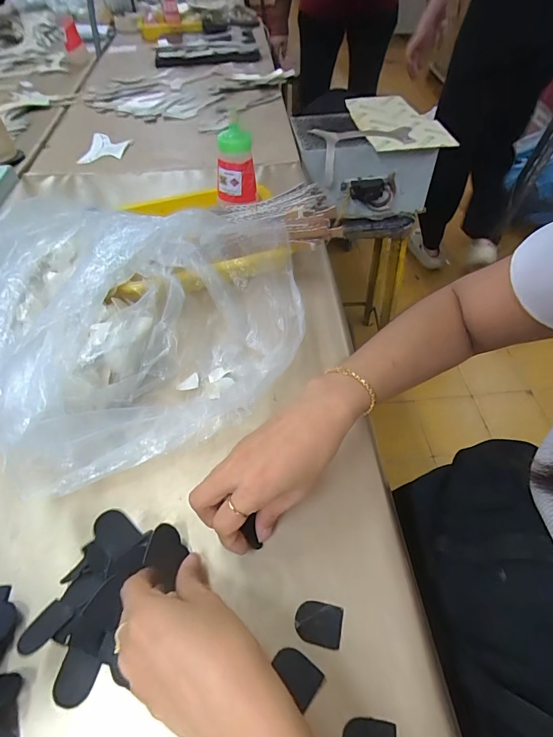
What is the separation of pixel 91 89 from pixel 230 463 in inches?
43.19

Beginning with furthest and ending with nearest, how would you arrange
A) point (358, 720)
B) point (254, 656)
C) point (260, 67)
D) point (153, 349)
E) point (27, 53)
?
point (27, 53), point (260, 67), point (153, 349), point (358, 720), point (254, 656)

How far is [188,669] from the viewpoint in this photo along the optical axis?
0.695ft

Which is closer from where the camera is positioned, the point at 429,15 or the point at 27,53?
the point at 429,15

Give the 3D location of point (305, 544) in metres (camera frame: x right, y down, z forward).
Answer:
(0.024, 0.147, 0.323)

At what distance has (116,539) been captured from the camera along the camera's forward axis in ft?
0.945

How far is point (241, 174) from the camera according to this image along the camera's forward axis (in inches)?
20.70

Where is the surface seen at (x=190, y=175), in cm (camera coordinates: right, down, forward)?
(-16.1, -36.3, 72.7)

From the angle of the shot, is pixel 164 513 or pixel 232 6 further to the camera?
pixel 232 6

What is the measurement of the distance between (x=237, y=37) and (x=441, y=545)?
4.736ft

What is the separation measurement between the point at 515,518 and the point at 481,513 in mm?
35

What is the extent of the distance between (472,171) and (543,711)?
5.084ft

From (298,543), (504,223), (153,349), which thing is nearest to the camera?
(298,543)

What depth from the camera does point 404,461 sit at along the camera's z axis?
1.086 m

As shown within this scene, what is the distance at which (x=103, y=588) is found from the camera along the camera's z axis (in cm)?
27.8

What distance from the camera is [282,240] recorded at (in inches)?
19.37

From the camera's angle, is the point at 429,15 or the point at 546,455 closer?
the point at 546,455

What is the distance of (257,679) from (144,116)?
3.390ft

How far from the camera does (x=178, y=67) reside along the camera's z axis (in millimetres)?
1064

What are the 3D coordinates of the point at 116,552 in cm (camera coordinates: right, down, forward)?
(-11.6, 13.4, 28.2)

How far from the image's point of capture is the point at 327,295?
1.648 feet

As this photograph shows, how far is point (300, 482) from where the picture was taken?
29.1cm

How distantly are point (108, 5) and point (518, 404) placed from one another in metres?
2.000
